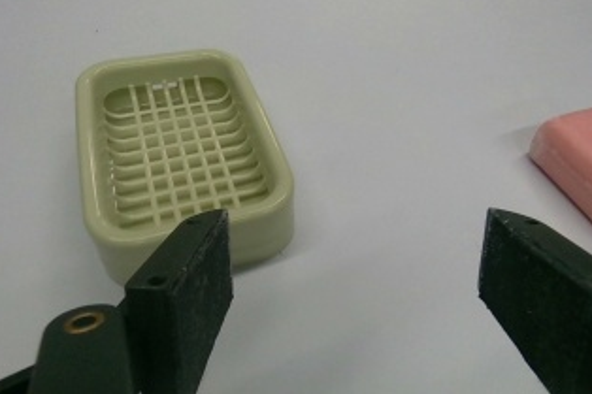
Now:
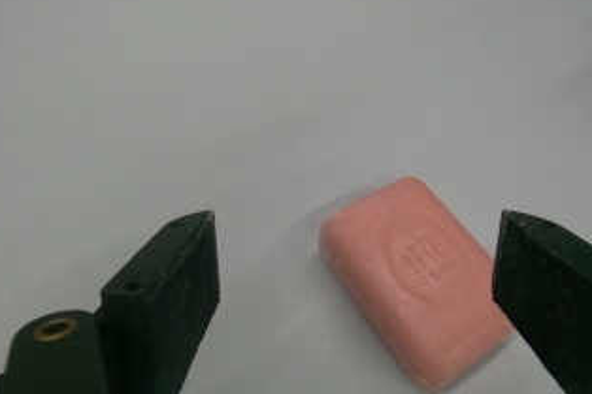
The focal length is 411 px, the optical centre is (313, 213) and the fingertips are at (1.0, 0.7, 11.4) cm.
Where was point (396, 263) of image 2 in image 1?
out of view
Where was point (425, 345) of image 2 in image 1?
out of view
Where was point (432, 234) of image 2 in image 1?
out of view
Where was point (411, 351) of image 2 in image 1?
out of view
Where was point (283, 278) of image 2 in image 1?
[501, 165]
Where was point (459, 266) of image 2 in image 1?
out of view
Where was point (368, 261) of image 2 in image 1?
[585, 145]
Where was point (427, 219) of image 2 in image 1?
out of view
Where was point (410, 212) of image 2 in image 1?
out of view
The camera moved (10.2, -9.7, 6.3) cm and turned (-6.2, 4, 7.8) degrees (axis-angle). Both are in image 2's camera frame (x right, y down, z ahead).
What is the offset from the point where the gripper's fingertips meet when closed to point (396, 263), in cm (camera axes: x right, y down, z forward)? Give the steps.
In image 1: out of view, so can't triangulate
Estimated depth ≈ 16.0 cm
Right of the camera = (x - centre x) * depth / focal length = (396 - 313) * 16.0 / 411 = 3.2 cm
Down from the camera = (y - centre y) * depth / focal length = (263 - 213) * 16.0 / 411 = 1.9 cm
From the fingertips = (right, down, depth) - fingertips = (3.2, 1.9, 16.0) - (1.0, 0.7, 11.4) = (2.2, 1.2, 4.6) cm
Between the fingers? no
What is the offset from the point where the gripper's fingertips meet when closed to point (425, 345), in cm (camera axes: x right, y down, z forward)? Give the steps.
In image 1: out of view, so can't triangulate
Estimated depth ≈ 14.6 cm
Right of the camera = (x - centre x) * depth / focal length = (425 - 313) * 14.6 / 411 = 4.0 cm
Down from the camera = (y - centre y) * depth / focal length = (345 - 213) * 14.6 / 411 = 4.7 cm
From the fingertips = (right, down, depth) - fingertips = (4.0, 4.7, 14.6) - (1.0, 0.7, 11.4) = (3.0, 4.0, 3.2) cm
Between the fingers? no
